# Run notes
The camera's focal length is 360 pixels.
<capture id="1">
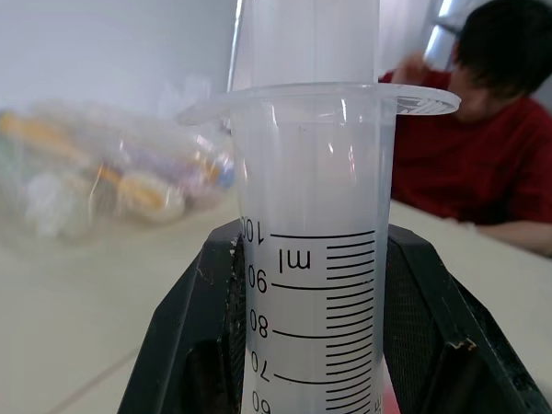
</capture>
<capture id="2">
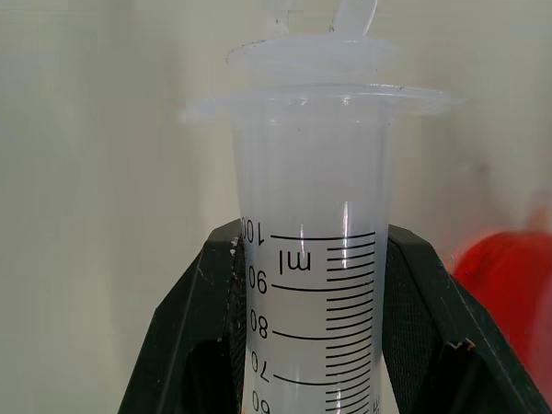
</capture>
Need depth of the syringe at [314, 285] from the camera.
About 7.6 cm
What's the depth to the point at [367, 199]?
About 7.4 cm
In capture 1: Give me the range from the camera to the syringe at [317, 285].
About 7.4 cm
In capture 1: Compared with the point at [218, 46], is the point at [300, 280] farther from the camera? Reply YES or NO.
NO
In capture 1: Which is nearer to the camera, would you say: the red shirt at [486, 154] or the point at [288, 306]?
The point at [288, 306]
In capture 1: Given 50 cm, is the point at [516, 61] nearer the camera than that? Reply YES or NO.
NO
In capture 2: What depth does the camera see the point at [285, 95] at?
About 7.1 cm
